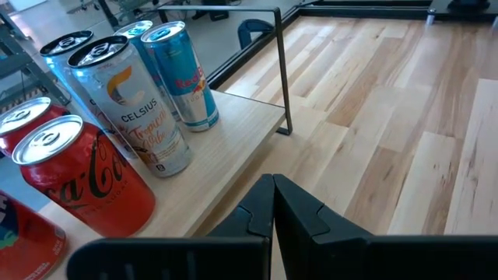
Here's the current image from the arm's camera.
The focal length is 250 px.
How wide is the red canned beverage @ (x=76, y=168) where the fingers would close on it? A rough figure will do. Write numbers in words.
Answer:
Six centimetres
I'm about to grab the white-and-blue can @ (x=166, y=42). How wide is it? A rough figure will do. Write numbers in words.
Answer:
Five centimetres
Measure the red canned beverage @ (x=76, y=168) to the silver can @ (x=110, y=70), straight line. A rough figure will do. Write numbers in words.
Answer:
Eight centimetres
